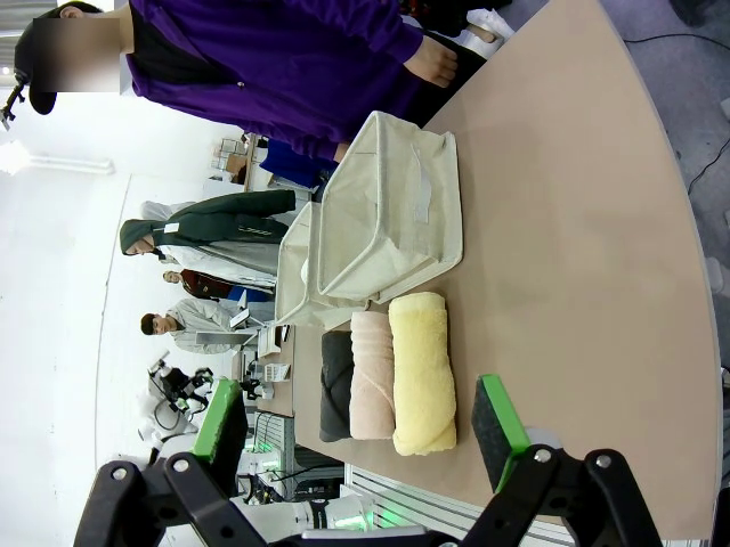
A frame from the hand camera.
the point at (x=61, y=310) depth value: 4018 millimeters
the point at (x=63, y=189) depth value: 4520 millimeters
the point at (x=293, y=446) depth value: 2071 millimeters
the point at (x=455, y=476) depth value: 493 millimeters
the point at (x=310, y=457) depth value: 2102 millimeters
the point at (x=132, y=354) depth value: 4262 millimeters
